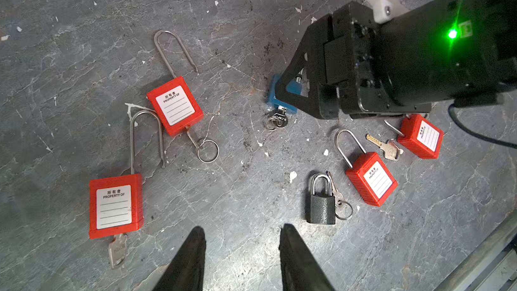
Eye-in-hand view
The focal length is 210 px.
> Which one, the red long-shackle padlock at pixel <116, 207> or the black padlock at pixel <321, 205>, is not the leftmost of the two?
the black padlock
> If the red long-shackle padlock at pixel <116, 207> were pushed to the right in the image, would it end up nearer the photo's centre?
yes
> First claim: the red long-shackle padlock at pixel <116, 207> is closer to the camera than the loose key at pixel <383, 146>. Second claim: the loose key at pixel <383, 146> is closer to the camera than the red long-shackle padlock at pixel <116, 207>. Which should be rejected, the second claim or the first claim?
the second claim
> Subtracting the camera distance of the red long-shackle padlock at pixel <116, 207> from that of the loose key at pixel <383, 146>, is the result negative or positive?
positive
> Sliding a ruler held flat across the picture from its top edge downward, which of the red long-shackle padlock at pixel <116, 207> or the loose key at pixel <383, 146> does the ruler reach first?
the loose key
> If you rotated this photo by 180 degrees, would the red long-shackle padlock at pixel <116, 207> be the lower of the two, compared with the loose key at pixel <383, 146>?
no
